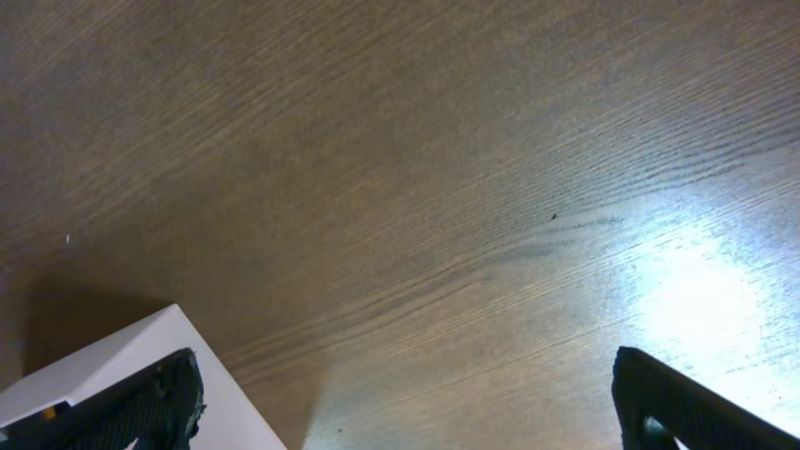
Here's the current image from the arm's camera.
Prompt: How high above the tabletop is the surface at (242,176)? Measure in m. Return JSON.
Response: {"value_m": 0.000}

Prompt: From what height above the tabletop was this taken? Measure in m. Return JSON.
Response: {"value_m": 0.267}

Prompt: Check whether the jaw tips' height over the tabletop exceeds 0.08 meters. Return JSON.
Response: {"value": true}

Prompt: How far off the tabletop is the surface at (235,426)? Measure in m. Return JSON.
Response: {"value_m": 0.024}

